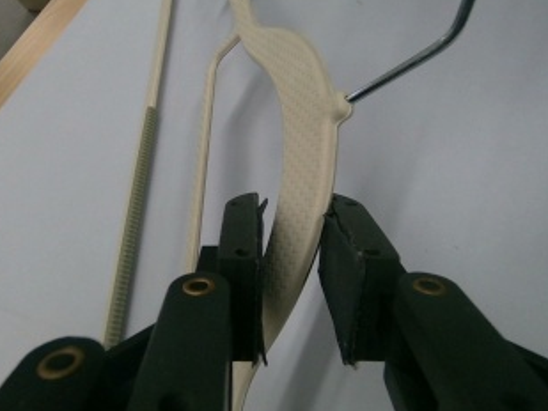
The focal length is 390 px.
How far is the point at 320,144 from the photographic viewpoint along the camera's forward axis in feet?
0.310

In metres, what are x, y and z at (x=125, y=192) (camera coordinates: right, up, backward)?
(-0.078, 0.007, -0.196)

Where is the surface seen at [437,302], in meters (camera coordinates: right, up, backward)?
(0.028, -0.017, -0.069)

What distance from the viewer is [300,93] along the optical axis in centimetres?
10.4

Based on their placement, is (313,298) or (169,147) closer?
(313,298)

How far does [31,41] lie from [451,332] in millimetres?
407

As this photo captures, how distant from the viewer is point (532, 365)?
67mm

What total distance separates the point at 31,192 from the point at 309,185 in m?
0.193

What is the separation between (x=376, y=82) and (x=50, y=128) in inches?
7.83

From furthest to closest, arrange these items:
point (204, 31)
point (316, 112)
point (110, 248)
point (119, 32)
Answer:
point (119, 32) > point (204, 31) > point (110, 248) > point (316, 112)

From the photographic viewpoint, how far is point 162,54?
0.778ft

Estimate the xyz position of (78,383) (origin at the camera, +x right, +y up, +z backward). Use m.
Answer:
(-0.028, -0.026, -0.053)

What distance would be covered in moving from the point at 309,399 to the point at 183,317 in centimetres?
8.8

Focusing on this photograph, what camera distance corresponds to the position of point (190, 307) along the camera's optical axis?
6.6 cm

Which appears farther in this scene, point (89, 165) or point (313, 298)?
point (89, 165)

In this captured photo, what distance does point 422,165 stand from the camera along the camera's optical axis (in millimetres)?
159

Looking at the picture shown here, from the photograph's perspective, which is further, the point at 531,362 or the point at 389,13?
the point at 389,13

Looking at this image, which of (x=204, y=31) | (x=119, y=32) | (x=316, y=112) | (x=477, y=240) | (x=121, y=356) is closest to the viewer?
(x=121, y=356)

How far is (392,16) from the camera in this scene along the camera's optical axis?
199 mm

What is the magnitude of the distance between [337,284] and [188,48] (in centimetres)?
19.6

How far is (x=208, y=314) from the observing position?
0.065m

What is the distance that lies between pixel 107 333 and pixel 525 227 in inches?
6.63

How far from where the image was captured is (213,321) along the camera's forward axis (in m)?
0.063
